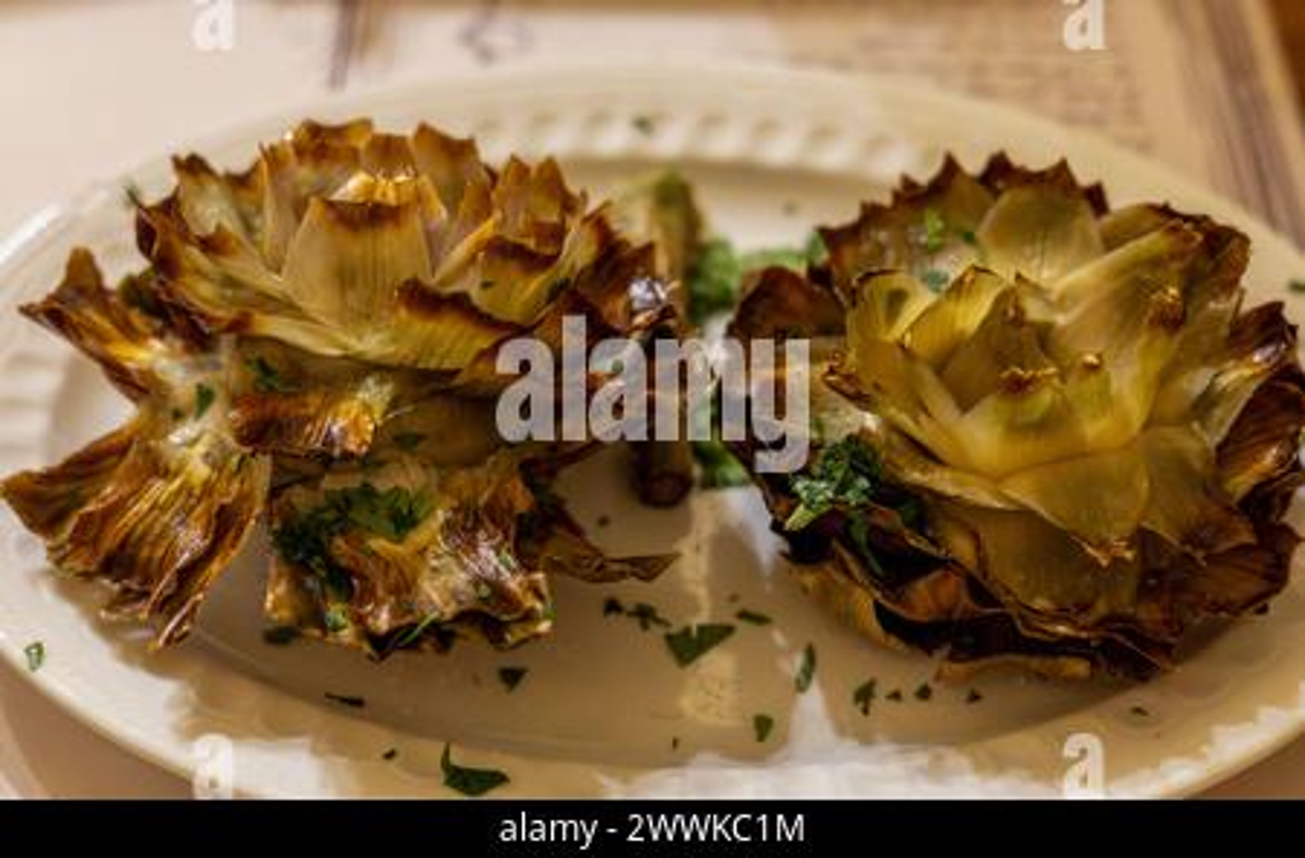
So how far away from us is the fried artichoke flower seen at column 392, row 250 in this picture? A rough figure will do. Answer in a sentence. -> That's 38 centimetres.
